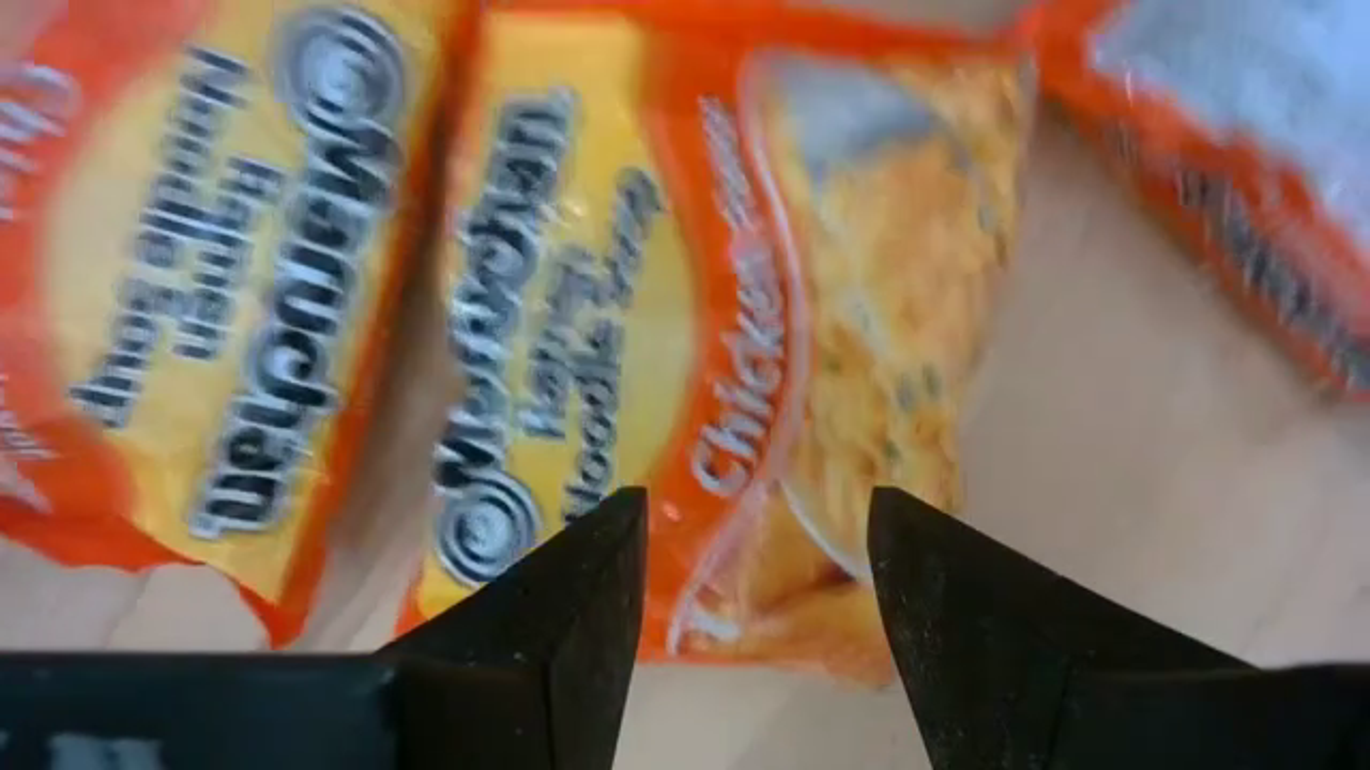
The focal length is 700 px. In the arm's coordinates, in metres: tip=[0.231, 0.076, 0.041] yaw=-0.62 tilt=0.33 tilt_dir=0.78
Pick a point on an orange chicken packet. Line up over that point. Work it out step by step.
Orange chicken packet: pixel (707, 341)
Where the gripper would land: (742, 496)
Offset right in the image ≈ -0.006 m
Offset up in the image ≈ 0.028 m
Image right, in the arm's axes = (cos(yaw), sin(yaw)) = (cos(-0.62), sin(-0.62)) = (0.814, -0.581)
Image up, in the arm's axes = (-sin(yaw), cos(yaw)) = (0.581, 0.814)
Move = offset right × image right + offset up × image up = -0.006 × (0.814, -0.581) + 0.028 × (0.581, 0.814) = (0.011, 0.026) m
Goal = tip + move = (0.231, 0.076) + (0.011, 0.026) = (0.242, 0.102) m
Distance to move = √(0.011² + 0.026²) = 0.028 m
Lined up already (within 0.02 m)? 0.028 ≥ 0.02, so no
